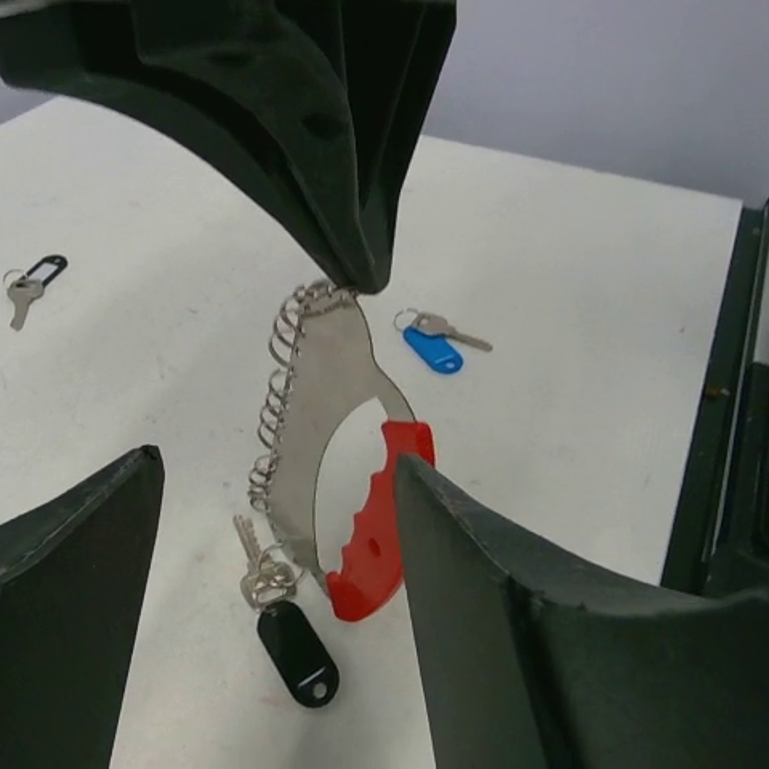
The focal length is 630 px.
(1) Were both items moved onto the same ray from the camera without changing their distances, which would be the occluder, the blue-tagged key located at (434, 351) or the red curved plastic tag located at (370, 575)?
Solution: The red curved plastic tag
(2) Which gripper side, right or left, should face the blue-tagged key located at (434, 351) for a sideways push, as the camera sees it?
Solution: Right
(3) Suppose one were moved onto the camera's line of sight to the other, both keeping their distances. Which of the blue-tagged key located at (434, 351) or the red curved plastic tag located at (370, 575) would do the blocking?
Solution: The red curved plastic tag
